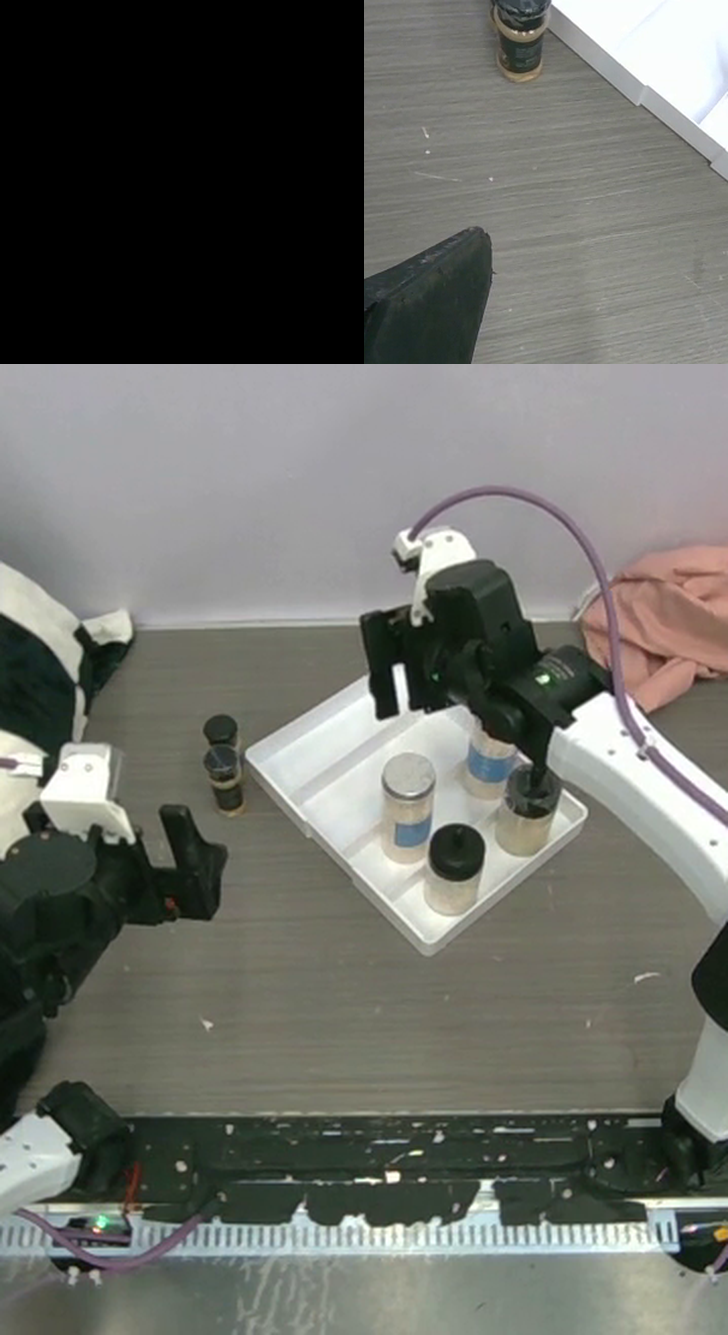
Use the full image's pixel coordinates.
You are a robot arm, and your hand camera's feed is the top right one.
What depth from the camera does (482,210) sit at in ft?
1.430

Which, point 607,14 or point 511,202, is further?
point 607,14

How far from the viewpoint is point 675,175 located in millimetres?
451

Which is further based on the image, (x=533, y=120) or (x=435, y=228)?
(x=533, y=120)

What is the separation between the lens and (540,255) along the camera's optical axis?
42.6 cm

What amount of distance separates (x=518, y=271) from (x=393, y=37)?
9.17 inches

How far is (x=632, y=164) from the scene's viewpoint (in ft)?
1.485

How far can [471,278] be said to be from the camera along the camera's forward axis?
5.43 inches

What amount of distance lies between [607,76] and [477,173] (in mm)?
145

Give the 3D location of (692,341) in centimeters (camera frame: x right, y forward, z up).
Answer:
(11.8, 40.6, -12.9)

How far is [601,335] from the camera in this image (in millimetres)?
406

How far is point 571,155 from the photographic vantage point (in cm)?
45.3

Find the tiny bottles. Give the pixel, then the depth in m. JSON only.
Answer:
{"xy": [522, 24], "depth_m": 0.387}

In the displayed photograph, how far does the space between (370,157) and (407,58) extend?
9.4 cm

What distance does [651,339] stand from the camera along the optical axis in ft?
1.332

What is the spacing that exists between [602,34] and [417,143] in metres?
0.194

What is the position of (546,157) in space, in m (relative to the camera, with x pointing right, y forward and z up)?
(0.002, 0.452, 0.021)

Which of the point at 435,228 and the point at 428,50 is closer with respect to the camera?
the point at 435,228
